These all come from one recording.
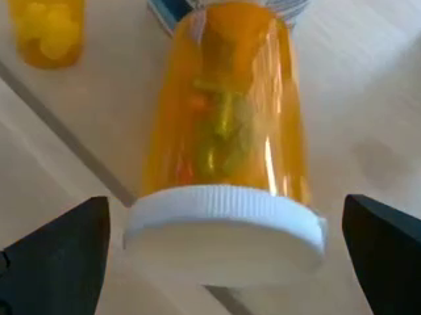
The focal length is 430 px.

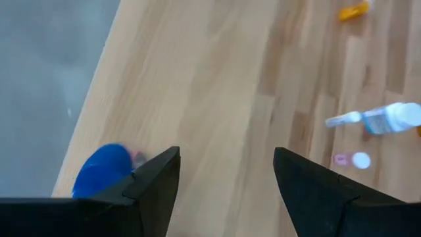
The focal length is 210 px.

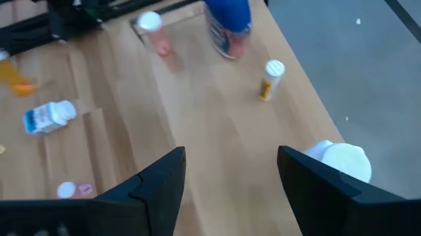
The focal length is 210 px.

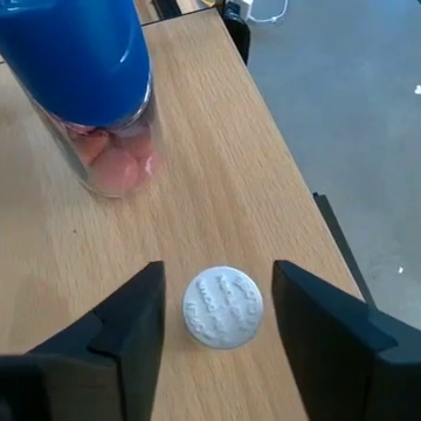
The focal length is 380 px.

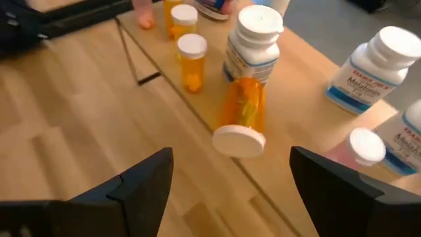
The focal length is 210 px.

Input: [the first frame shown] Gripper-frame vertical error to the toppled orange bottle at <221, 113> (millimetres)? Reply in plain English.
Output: Move 26 mm up.
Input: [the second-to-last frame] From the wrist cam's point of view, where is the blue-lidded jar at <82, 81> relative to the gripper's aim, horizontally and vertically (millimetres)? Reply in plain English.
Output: Move the gripper 38 mm to the left and 53 mm up.
